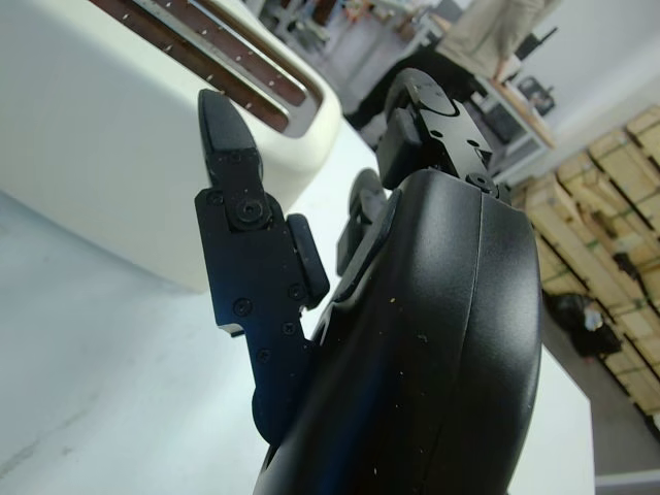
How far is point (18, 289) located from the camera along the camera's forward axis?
0.623 ft

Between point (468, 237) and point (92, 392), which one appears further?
point (92, 392)

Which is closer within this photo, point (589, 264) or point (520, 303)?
point (520, 303)

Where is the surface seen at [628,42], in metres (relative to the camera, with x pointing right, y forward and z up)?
(2.376, 2.253, 1.529)

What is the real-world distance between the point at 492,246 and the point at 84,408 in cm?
23.0

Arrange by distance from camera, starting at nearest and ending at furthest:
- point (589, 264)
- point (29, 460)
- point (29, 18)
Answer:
point (29, 18) < point (29, 460) < point (589, 264)

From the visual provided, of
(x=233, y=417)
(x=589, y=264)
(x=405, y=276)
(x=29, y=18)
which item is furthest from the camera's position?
(x=589, y=264)

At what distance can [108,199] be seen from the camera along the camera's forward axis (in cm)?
18.5

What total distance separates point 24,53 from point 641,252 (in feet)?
9.76

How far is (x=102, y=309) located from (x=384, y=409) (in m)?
0.23

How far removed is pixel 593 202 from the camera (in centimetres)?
210.6

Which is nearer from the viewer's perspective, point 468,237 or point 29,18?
point 468,237

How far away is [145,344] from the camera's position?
0.706ft

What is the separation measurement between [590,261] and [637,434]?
117.1cm

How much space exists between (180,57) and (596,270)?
276.2 centimetres

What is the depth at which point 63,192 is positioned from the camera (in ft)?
0.61

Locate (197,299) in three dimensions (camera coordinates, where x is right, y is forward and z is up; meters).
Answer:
(-0.099, 0.252, -0.047)

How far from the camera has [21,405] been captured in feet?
0.54

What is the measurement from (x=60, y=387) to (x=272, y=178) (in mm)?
174

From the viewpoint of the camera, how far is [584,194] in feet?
6.97

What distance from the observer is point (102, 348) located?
0.657 ft

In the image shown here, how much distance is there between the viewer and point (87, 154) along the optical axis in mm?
164

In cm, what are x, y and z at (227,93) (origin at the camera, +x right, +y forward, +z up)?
(-5.1, 17.3, 8.3)
